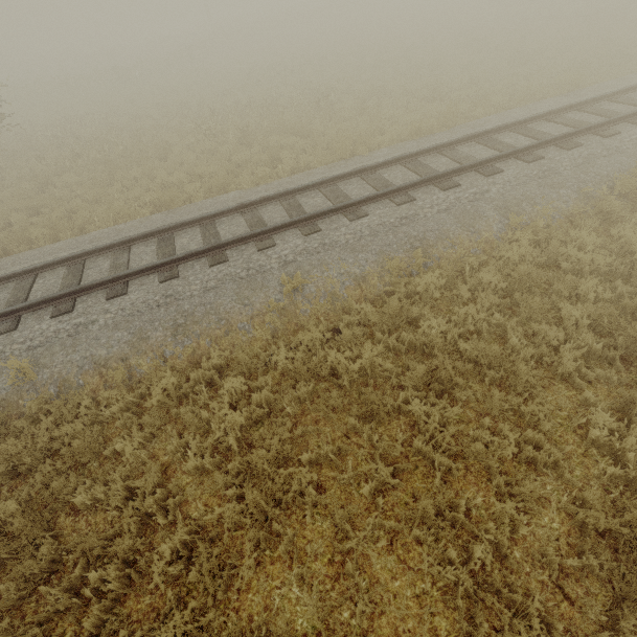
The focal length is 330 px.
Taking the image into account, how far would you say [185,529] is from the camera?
4.04 metres

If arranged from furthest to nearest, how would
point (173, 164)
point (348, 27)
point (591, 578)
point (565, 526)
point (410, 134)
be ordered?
point (348, 27), point (173, 164), point (410, 134), point (565, 526), point (591, 578)

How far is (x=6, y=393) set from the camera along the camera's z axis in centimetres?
565

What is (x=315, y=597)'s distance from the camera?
3.66 m

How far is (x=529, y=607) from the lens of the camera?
127 inches

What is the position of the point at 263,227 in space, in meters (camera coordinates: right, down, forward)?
(-1.32, -2.15, 7.92)

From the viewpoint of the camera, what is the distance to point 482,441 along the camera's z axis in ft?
14.5

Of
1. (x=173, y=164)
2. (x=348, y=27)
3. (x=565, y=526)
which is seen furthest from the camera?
(x=348, y=27)

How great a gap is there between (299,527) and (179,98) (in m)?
23.5

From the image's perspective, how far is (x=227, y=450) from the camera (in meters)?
4.90

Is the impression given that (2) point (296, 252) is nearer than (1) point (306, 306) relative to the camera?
No

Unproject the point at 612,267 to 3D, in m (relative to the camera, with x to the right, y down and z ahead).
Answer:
(5.50, -0.95, 6.36)

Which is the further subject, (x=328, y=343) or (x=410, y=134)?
(x=410, y=134)

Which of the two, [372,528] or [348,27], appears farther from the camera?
[348,27]

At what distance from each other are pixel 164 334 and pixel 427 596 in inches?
216

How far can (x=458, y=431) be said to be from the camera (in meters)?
4.74

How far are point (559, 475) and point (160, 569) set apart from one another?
4.88 m

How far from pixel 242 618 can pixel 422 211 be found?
7.74m

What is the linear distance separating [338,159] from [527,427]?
32.1ft

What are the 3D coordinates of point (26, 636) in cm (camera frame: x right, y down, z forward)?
(-317, 345, 355)

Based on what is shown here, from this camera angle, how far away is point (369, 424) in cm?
498

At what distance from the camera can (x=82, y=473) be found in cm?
500
